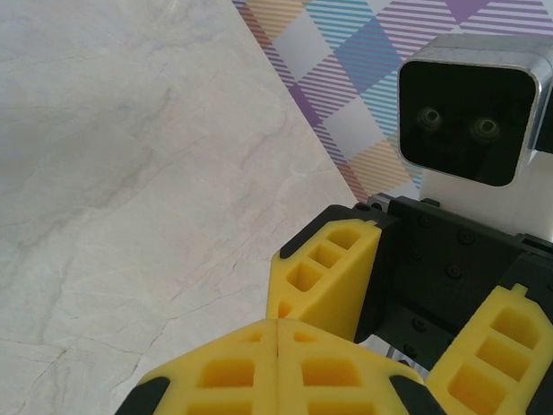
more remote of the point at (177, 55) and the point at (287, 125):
The point at (287, 125)
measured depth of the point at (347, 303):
0.133 meters
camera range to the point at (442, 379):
0.087 meters
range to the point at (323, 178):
0.573 meters
